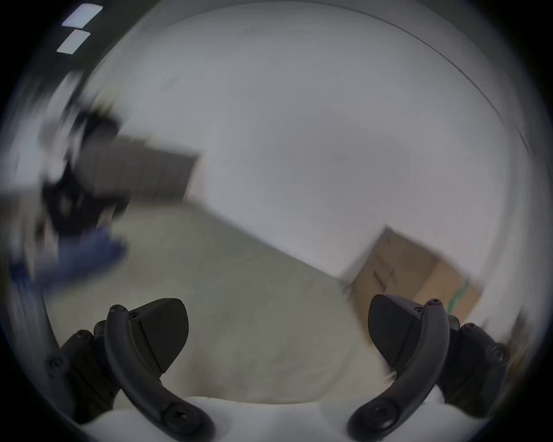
Query: The spot at (202,252) closer than 200 centimetres to the lens?
Result: yes
Query: From the camera's point of view, which is nearer: the spot at (142,233) or the spot at (179,149)?
Result: the spot at (142,233)
Query: Is distance camera to the spot at (263,365) smaller than 10 centimetres?
Result: no
Query: Going by depth from the camera, is the spot at (211,314) the nearer one relative to the spot at (373,254)?
Result: yes
Query: I want to know how far the spot at (373,254) is from the spot at (179,149).
Result: 180.9 centimetres
Query: the depth at the spot at (172,282)?
Result: 49.7 centimetres
Query: how far away is the spot at (202,252) from the spot at (211,314)
Result: 38.4 centimetres
